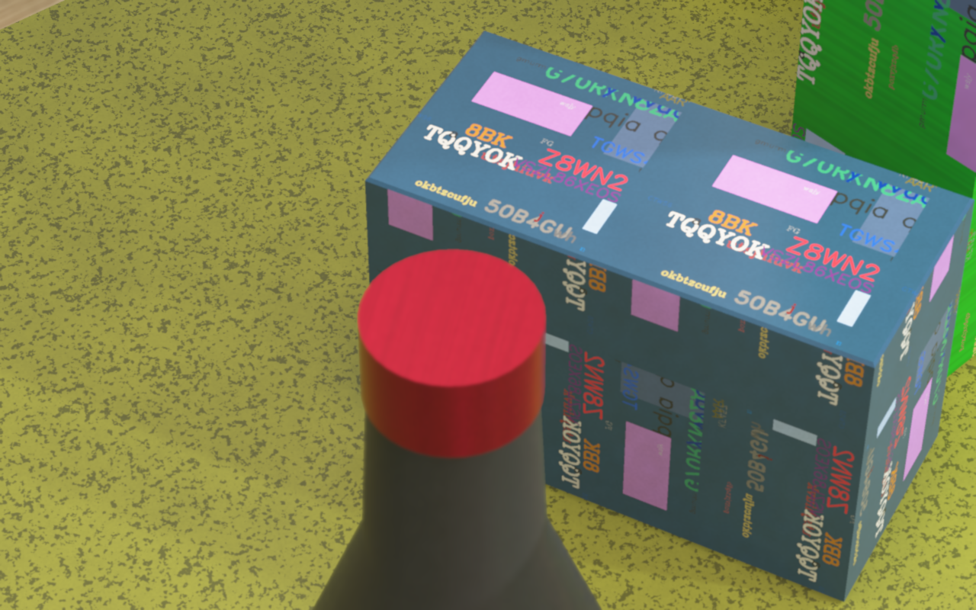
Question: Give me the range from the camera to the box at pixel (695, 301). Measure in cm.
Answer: Approximately 69.5 centimetres

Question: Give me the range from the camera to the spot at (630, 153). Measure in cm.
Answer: Approximately 72.7 centimetres

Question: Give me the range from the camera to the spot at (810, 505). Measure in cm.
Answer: Approximately 72.3 centimetres

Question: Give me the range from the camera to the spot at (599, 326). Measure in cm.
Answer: Approximately 71.7 centimetres

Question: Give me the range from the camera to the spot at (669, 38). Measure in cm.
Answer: Approximately 88.4 centimetres

